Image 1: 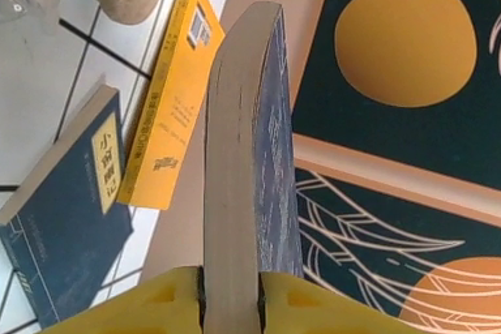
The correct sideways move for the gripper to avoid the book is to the right.
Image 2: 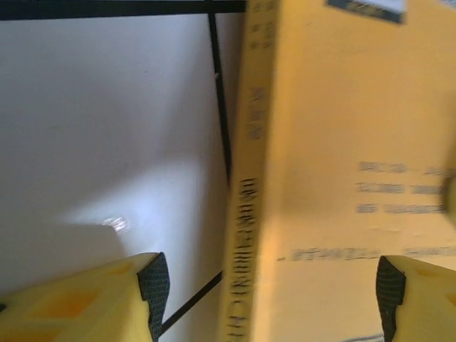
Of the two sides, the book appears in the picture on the right.
